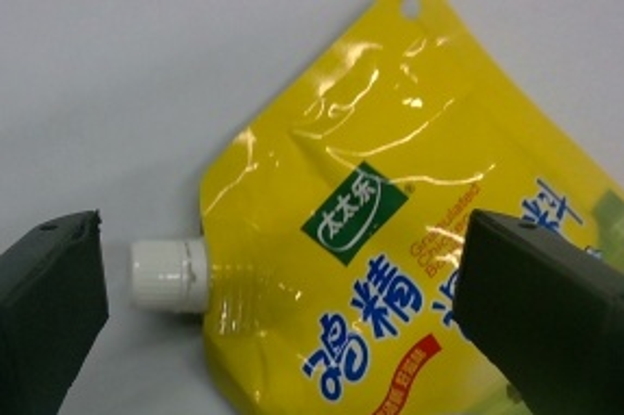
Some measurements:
Q: Can you estimate how wide the white screw cap actually is? (in millimeters)
A: 21 mm
Q: How far off is the yellow pouch from whoever took this picture?
(A) 59 mm (B) 154 mm (C) 248 mm (D) 95 mm
A: B
